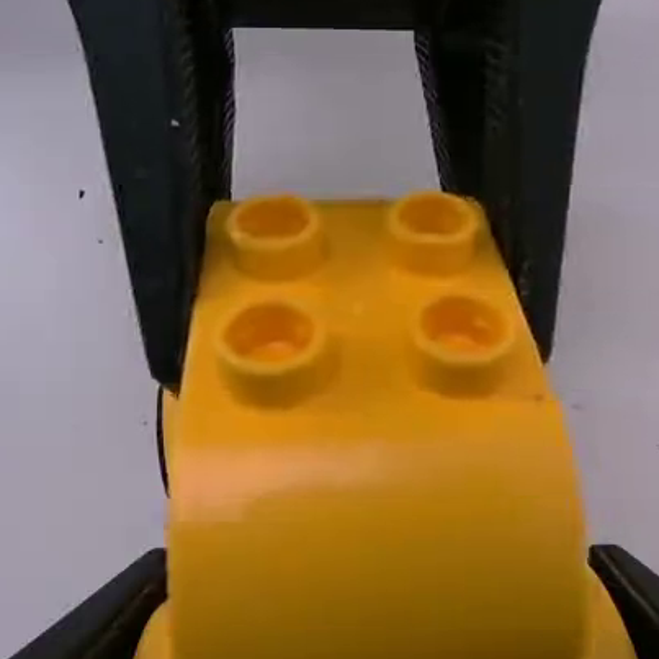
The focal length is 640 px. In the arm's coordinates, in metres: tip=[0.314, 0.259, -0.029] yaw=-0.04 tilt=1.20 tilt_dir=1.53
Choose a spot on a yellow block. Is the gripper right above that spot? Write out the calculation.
Yellow block: pixel (376, 546)
Spot straight below the gripper: (392, 584)
Offset right in the image ≈ -0.002 m
Offset up in the image ≈ -0.015 m, after correcting for the viewing angle (in raw pixels, the point is above the landing spot)
Image right, in the arm's axes = (cos(yaw), sin(yaw)) = (cos(-0.04), sin(-0.04)) = (0.999, -0.040)
Image up, in the arm's axes = (-sin(yaw), cos(yaw)) = (0.040, 0.999)
Move = offset right × image right + offset up × image up = -0.002 × (0.999, -0.040) + (-0.015) × (0.040, 0.999) = (-0.003, -0.015) m
New position = tip + move = (0.314, 0.259) + (-0.003, -0.015) = (0.311, 0.244) m
Distance to move = √((-0.003)² + (-0.015)²) = 0.015 m
Lined up (within 0.02 m)? 0.015 < 0.02, so yes
